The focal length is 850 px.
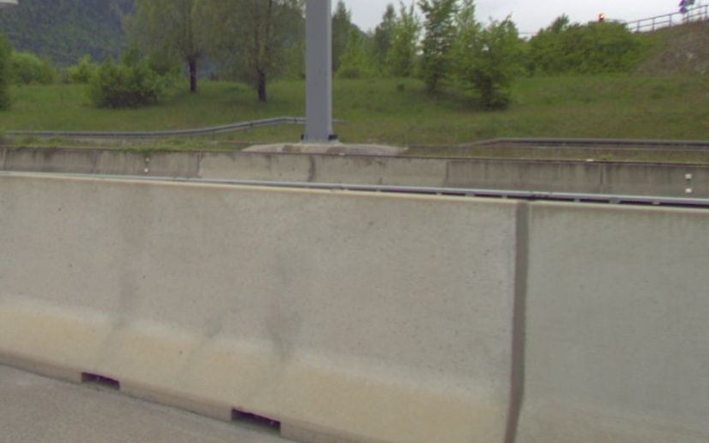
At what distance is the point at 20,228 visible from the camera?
526 cm

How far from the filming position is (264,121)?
48199 millimetres

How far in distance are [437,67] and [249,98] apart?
12281mm

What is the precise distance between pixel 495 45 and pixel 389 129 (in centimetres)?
1136

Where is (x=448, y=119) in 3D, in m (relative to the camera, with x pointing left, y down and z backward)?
(-5.03, -5.59, -48.74)

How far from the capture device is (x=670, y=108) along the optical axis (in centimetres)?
4642

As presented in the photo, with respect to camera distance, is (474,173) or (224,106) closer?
(474,173)

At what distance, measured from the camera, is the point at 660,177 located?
20926mm

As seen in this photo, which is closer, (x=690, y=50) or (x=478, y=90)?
(x=478, y=90)

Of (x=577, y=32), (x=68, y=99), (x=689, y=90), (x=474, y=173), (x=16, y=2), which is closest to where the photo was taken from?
(x=16, y=2)

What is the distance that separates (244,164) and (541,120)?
24.2 metres

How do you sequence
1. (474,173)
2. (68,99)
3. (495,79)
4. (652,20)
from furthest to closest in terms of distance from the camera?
(652,20), (68,99), (495,79), (474,173)

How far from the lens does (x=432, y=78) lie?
179 ft

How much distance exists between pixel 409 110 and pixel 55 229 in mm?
46770

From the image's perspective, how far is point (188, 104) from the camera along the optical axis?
54.7m

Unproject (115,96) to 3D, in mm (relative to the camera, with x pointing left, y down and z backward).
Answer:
(15491, -7816, -53587)

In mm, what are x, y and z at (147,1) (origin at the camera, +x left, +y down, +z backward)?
(14204, -14732, -56499)

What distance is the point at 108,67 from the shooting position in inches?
2108

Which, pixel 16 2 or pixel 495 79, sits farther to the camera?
pixel 495 79

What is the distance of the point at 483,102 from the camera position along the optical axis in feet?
172

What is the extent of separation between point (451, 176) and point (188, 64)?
39009 mm

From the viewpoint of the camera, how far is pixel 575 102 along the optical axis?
54.5 m

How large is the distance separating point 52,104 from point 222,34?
1618 centimetres
